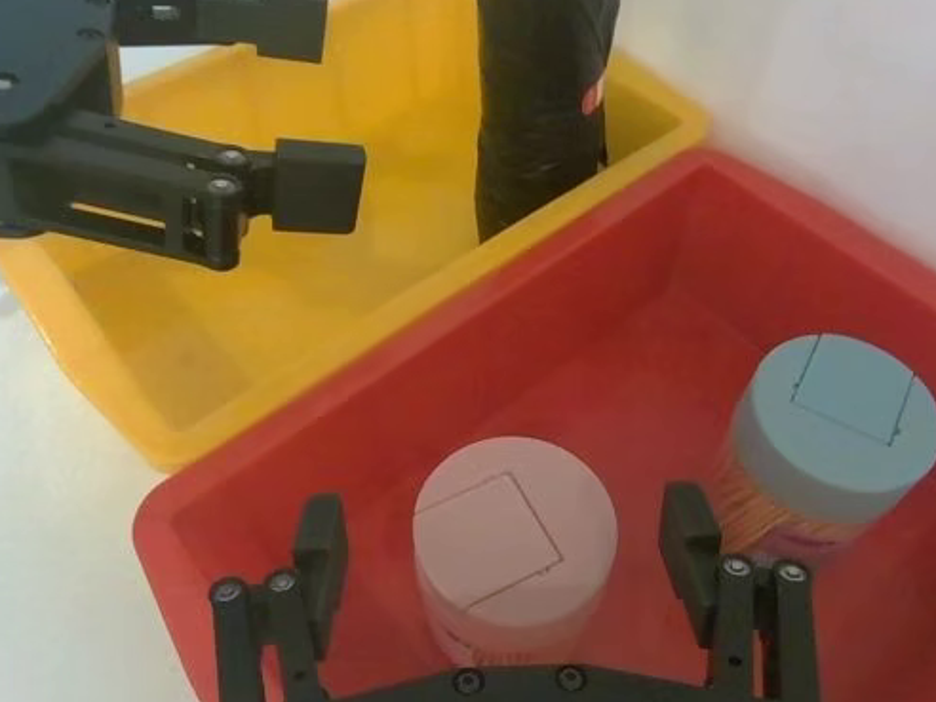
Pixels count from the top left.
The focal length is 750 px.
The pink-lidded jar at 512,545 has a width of 4.8 cm.
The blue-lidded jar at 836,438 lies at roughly 19.2 cm from the camera.
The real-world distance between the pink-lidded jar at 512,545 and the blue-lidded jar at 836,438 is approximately 8.9 cm.
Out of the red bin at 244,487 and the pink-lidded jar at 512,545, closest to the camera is the pink-lidded jar.
